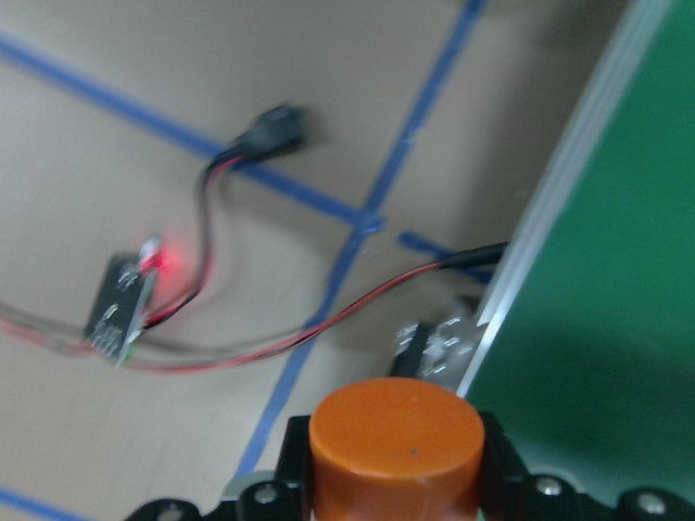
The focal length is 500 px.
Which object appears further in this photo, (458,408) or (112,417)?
(112,417)

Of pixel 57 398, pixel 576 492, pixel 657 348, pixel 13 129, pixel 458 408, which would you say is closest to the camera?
pixel 576 492

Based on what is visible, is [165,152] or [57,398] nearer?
[165,152]

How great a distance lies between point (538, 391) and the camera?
8.94 inches

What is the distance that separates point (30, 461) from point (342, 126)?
27.8 cm

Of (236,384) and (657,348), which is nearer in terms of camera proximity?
(657,348)

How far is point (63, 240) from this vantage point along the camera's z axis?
28.4 centimetres

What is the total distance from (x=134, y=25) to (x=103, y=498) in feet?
0.924

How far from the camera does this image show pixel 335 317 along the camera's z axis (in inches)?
11.72

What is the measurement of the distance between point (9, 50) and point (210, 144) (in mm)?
115

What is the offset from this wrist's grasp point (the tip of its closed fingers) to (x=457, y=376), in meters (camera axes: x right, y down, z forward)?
(0.036, -0.005, 0.069)

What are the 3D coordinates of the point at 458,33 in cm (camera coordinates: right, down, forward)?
(5.8, -12.3, 27.2)

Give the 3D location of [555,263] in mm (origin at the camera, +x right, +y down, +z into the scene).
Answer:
(88, 2, 217)

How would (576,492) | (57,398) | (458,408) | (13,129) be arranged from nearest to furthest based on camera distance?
(576,492), (458,408), (13,129), (57,398)

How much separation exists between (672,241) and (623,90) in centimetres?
6.9

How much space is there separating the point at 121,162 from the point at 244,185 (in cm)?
6.9

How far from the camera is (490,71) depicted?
276 millimetres

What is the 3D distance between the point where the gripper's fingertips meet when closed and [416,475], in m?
0.042

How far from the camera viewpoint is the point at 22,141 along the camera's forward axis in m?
0.274

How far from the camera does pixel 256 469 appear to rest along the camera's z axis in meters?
0.314

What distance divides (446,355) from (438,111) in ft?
0.438

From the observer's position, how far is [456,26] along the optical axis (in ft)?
0.890

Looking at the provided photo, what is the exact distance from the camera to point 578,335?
0.732 ft

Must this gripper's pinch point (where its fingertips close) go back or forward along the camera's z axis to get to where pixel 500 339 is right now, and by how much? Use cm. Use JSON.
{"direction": "forward", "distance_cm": 6.2}

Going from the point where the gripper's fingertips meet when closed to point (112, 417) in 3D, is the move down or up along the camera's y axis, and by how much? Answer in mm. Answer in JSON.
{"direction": "down", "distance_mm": 37}

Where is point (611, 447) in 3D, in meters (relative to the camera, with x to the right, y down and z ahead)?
(0.121, 0.088, 0.234)

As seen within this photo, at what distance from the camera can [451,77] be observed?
27.6cm
